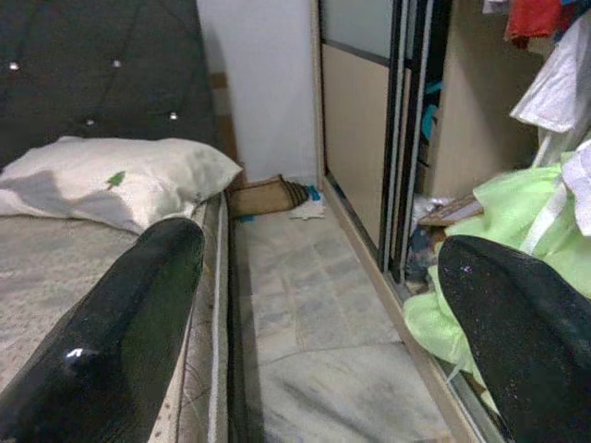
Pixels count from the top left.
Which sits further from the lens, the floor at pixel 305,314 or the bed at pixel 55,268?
the floor

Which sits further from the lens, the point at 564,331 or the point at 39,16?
the point at 39,16

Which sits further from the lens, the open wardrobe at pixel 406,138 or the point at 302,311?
the point at 302,311

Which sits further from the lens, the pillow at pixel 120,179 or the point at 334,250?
the point at 334,250

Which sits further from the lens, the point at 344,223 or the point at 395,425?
the point at 344,223

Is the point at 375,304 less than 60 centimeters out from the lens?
no

